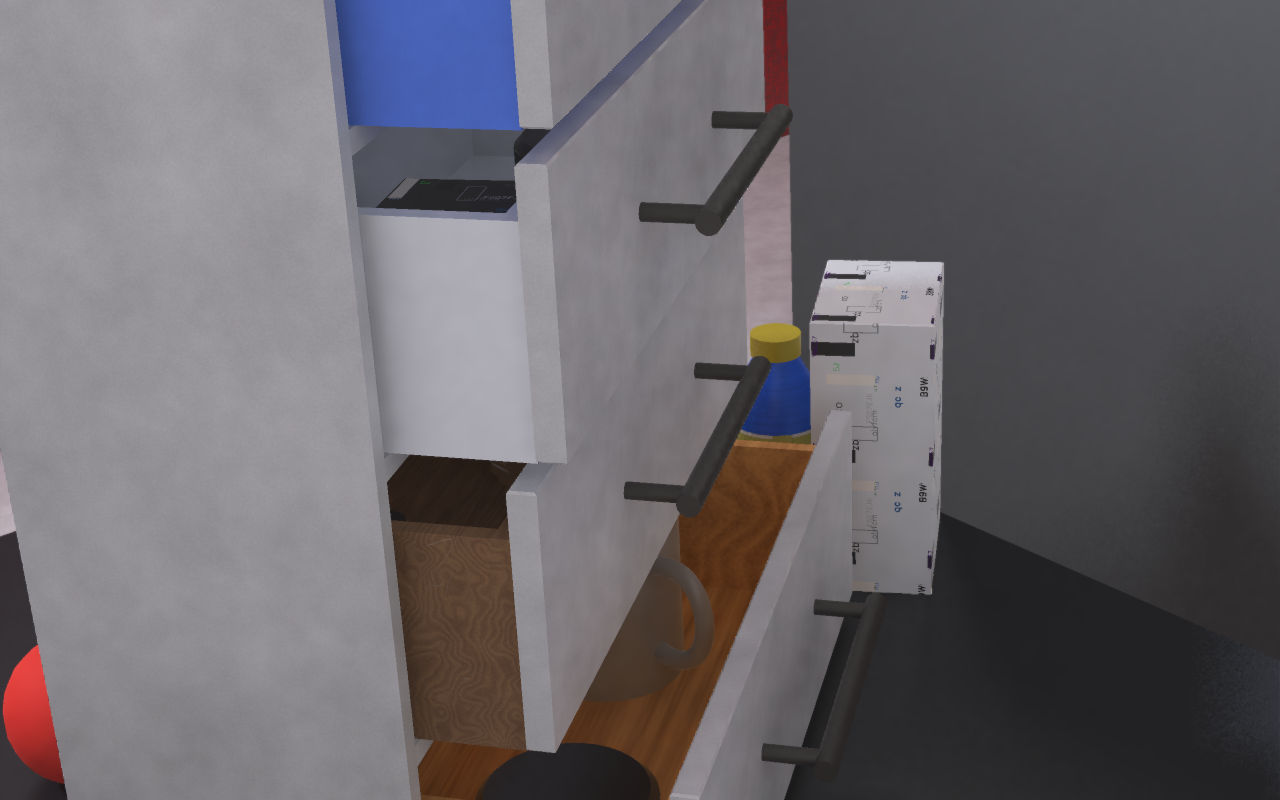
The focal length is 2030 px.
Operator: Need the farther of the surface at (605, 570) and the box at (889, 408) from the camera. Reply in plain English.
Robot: The box at (889, 408), it's more distant.
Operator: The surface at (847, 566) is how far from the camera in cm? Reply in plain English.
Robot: Roughly 113.1 centimetres from the viewpoint.
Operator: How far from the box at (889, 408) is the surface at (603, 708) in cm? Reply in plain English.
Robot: They're about 23.3 centimetres apart.
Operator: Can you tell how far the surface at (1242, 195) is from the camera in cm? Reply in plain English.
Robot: It's 133.3 centimetres away.
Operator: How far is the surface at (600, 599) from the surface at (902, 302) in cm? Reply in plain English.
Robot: It's about 35.9 centimetres.
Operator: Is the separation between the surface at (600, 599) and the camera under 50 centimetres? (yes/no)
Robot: no
